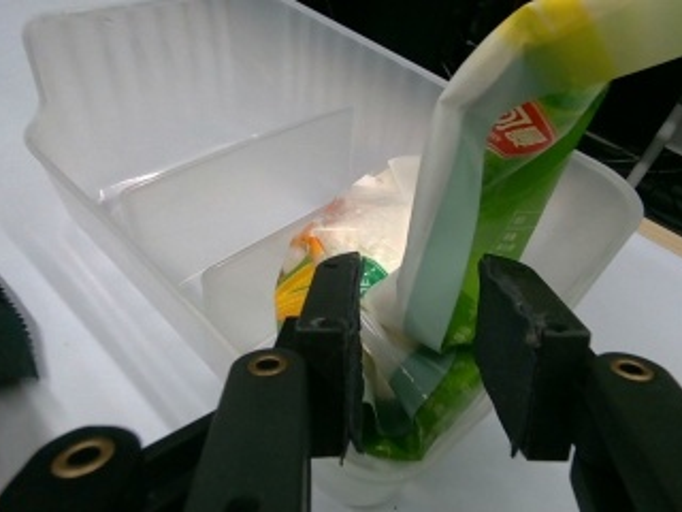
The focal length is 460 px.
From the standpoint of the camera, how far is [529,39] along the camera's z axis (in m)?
0.081

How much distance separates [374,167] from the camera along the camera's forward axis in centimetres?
25.4

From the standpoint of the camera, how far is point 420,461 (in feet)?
0.388

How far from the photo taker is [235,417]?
58 millimetres

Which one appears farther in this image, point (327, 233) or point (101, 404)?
point (101, 404)

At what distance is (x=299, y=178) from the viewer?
0.802ft

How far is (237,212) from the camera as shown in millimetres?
227

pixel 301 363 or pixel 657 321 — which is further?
pixel 657 321

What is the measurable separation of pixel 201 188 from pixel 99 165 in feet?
0.270

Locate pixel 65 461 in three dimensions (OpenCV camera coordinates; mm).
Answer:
(-31, 23, 54)

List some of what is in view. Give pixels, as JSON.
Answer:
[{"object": "green packet", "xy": [478, 265]}]

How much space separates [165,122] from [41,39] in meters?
0.070

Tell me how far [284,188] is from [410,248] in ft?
0.489

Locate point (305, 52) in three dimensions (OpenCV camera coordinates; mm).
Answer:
(-19, -113, 259)

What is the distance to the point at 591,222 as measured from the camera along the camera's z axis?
180mm

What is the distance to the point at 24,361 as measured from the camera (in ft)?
0.618

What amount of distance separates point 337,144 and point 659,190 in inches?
67.80

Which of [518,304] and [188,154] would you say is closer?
[518,304]
